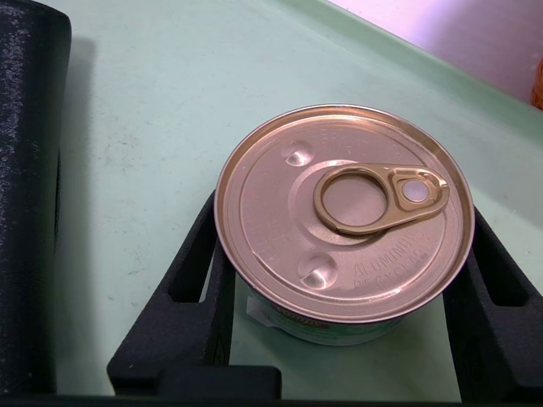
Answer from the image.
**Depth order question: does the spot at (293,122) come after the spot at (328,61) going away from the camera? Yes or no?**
no

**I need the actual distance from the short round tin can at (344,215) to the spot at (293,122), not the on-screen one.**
3.4 cm

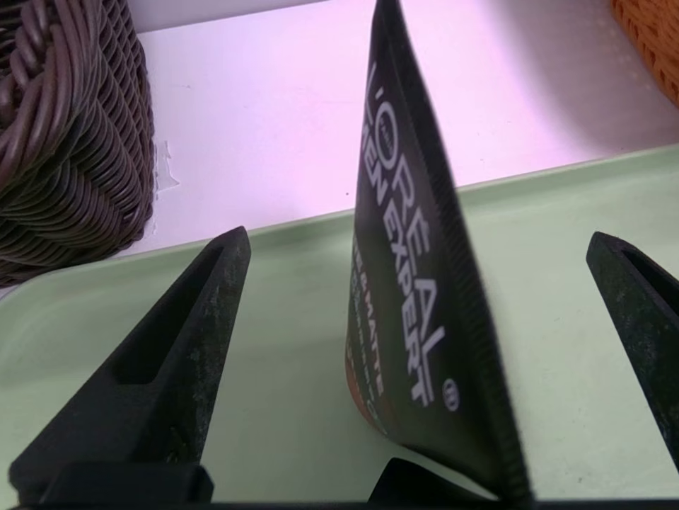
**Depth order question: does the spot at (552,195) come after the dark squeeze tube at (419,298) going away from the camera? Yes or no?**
yes

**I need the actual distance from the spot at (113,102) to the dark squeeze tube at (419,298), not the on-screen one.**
15.4 cm

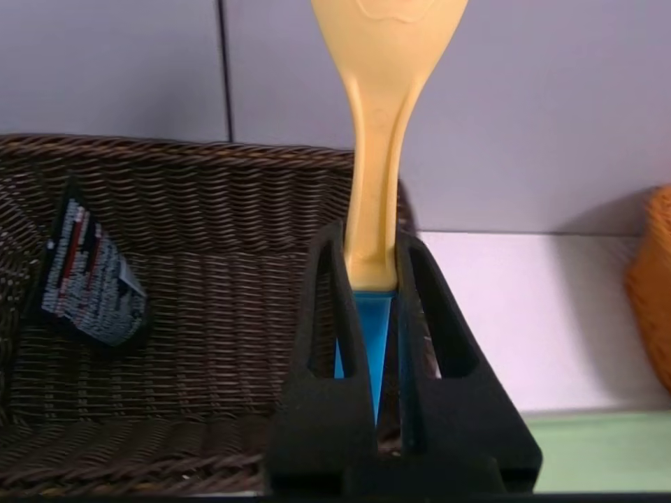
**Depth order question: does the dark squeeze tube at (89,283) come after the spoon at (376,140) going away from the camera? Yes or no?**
yes

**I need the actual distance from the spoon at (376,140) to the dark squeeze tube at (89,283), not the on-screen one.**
19.0 cm

